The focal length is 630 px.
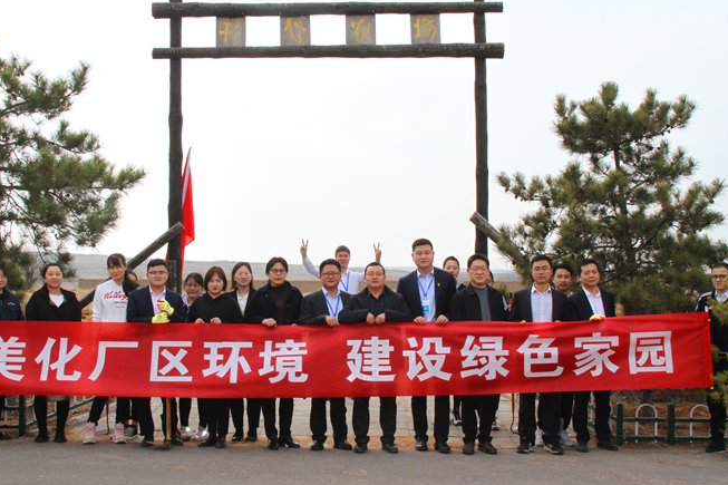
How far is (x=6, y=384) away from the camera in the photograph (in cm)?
536

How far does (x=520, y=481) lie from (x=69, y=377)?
3.76 meters

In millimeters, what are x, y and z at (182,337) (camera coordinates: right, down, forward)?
(-1565, 816, 5420)

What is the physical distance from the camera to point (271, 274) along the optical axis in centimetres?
543

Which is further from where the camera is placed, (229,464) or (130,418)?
(130,418)

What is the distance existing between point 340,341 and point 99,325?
208cm

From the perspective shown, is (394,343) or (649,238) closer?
(394,343)

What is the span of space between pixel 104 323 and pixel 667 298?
5.23 metres

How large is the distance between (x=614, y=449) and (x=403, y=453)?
179 centimetres

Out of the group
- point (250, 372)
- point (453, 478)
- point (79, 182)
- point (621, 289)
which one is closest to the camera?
point (453, 478)

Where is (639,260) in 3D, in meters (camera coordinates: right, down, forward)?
(2.92, 0.19, 6.79)

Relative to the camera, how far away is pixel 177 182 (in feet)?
26.8

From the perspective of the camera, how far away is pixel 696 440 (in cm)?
564

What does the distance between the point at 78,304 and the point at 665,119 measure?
6230mm

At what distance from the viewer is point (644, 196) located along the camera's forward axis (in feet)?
21.5

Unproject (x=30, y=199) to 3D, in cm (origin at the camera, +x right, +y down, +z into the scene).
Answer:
(-404, -53, 759)

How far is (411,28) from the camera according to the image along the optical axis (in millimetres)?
7922

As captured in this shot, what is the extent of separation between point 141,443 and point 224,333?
3.82ft

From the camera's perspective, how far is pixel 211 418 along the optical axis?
5323 millimetres

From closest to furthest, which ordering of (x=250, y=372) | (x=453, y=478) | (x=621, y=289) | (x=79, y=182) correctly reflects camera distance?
(x=453, y=478) → (x=250, y=372) → (x=621, y=289) → (x=79, y=182)

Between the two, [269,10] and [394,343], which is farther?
[269,10]

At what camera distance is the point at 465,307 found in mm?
5572

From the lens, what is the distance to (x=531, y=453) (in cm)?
524
